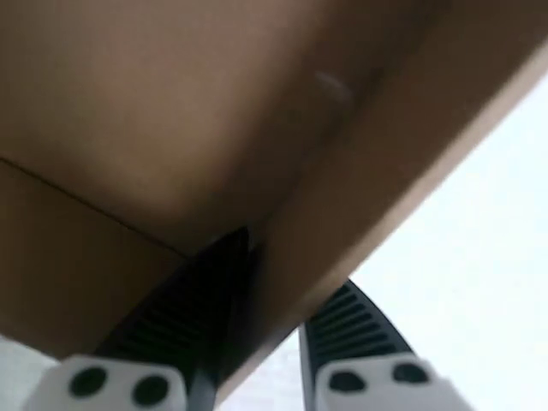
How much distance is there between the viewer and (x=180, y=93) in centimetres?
13.7

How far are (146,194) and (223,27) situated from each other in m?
0.068

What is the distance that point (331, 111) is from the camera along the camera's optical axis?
0.133m

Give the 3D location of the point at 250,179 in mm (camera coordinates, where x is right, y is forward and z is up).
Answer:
(-7, 148, 8)

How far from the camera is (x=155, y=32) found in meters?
0.128

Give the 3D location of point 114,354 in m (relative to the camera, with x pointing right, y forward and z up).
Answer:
(-0.033, 0.082, -0.032)

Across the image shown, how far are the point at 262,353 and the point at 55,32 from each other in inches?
4.74

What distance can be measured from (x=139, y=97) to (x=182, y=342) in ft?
0.293

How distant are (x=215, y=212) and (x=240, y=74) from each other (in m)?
0.054

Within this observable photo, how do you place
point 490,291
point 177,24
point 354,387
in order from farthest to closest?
point 490,291 → point 177,24 → point 354,387

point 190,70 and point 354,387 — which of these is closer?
point 354,387

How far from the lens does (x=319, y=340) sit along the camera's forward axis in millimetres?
92

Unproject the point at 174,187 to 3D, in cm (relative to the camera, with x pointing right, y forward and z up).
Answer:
(-3.7, 15.1, 0.5)

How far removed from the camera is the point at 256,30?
12.6 centimetres

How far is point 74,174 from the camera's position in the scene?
0.149 m

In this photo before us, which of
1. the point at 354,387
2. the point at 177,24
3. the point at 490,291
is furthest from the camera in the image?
the point at 490,291

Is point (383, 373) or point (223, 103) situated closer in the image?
point (383, 373)

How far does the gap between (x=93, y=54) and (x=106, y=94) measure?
0.53 inches

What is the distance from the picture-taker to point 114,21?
127 mm

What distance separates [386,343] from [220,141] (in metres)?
0.088

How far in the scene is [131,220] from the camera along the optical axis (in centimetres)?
15.9

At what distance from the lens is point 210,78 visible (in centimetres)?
13.5
